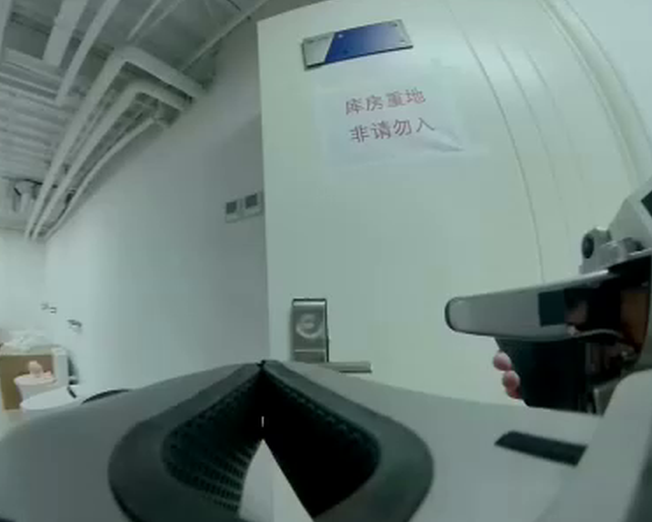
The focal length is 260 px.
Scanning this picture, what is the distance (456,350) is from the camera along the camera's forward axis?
0.523m

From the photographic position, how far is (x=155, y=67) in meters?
0.939

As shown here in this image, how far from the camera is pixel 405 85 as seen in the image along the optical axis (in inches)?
22.90

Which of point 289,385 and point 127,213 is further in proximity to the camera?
point 127,213

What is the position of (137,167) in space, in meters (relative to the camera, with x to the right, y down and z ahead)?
(-1.387, -0.697, 1.580)

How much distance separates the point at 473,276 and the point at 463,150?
0.881 feet

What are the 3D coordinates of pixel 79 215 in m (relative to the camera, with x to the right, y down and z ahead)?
(-2.851, -0.490, 2.231)

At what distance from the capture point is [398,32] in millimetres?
591

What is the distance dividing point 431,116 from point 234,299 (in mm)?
900

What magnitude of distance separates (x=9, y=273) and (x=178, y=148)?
4488 millimetres

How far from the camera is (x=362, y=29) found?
0.609 metres

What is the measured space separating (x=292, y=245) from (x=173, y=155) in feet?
4.171

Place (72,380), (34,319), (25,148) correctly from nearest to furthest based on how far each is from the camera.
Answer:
(25,148) → (72,380) → (34,319)

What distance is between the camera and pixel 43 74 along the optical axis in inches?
30.26

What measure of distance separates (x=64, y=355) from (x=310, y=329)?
3.342m

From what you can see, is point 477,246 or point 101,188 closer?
point 477,246

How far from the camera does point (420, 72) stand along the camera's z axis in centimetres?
57.7

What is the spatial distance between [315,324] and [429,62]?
69.6 centimetres

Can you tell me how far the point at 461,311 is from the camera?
0.638ft

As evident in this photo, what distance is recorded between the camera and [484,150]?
0.542 metres

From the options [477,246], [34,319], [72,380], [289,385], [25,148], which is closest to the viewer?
[289,385]

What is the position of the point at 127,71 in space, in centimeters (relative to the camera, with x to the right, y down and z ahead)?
(-102.2, -103.6, 94.9)

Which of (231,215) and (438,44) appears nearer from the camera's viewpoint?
(438,44)
